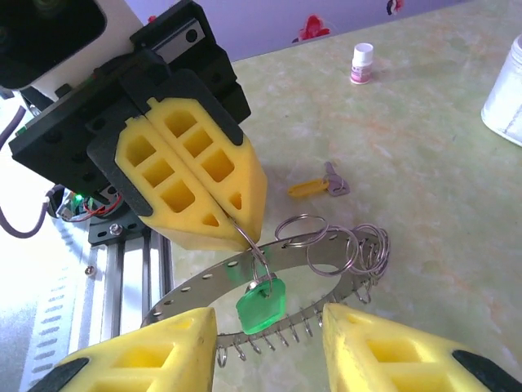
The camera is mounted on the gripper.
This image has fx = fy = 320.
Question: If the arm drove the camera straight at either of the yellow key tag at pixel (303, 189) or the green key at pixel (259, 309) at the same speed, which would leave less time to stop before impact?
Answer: the green key

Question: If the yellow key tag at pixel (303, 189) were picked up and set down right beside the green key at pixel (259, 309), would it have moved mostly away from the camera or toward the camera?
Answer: toward the camera

